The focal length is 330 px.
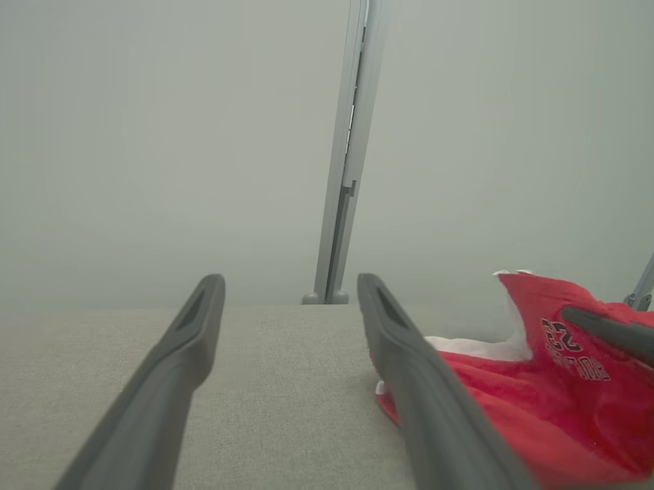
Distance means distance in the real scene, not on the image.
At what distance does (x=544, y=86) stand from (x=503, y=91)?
0.10m

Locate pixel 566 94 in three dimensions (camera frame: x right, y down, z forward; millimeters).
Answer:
(526, -332, 775)

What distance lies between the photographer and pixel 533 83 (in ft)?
2.45

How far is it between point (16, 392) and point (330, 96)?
63.0cm

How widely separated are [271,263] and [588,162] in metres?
0.80

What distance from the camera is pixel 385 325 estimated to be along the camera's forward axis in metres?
0.08

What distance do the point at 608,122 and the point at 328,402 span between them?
953 mm

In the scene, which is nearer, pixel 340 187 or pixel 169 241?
pixel 169 241

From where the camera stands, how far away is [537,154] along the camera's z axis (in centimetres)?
80.8

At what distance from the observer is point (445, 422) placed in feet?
0.20

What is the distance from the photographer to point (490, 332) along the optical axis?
1.434ft

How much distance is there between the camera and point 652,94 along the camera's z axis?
0.83 meters

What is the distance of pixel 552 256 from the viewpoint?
92.5cm

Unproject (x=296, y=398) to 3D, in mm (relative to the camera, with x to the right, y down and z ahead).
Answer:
(-26, 134, 283)

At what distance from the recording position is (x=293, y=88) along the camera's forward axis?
62.3cm

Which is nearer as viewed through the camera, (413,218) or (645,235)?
(413,218)

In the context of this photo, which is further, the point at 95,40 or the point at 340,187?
the point at 340,187
